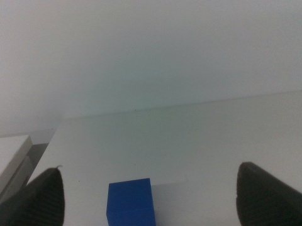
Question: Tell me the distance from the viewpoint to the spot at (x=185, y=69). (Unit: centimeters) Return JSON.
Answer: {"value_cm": 60.7}

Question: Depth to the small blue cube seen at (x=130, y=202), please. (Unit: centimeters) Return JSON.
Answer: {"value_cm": 31.0}

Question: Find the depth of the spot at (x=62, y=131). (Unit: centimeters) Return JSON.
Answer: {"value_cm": 60.9}

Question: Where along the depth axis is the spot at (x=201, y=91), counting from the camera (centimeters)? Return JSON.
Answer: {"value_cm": 63.3}

